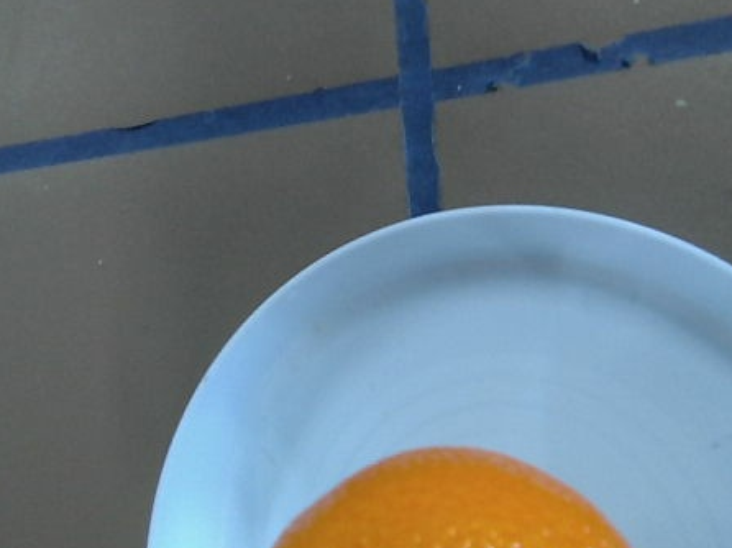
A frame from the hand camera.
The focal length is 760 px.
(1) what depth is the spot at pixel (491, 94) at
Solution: 8.3 inches
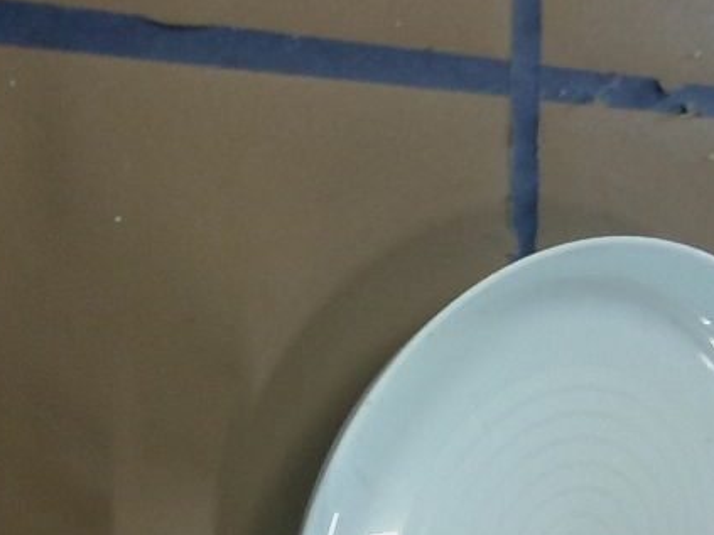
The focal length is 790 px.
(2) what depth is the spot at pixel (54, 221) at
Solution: 6.5 inches
